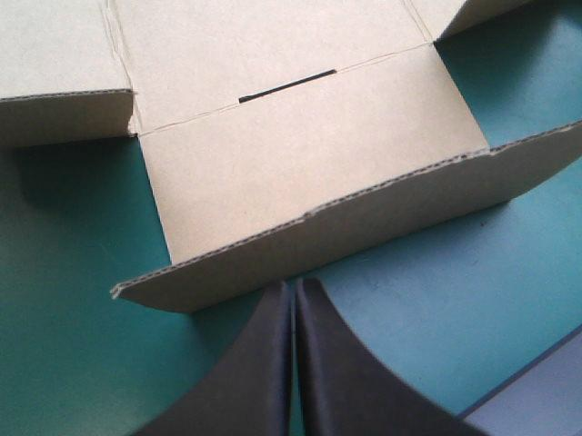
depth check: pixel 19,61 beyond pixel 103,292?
yes
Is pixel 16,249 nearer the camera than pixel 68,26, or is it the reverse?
Pixel 16,249 is closest.
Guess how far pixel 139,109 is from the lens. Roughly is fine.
258mm from the camera.
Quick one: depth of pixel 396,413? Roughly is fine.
Looks like 62mm.
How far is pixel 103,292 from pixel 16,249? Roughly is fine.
52mm or so.
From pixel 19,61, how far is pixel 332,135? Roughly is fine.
My estimate is 192mm.
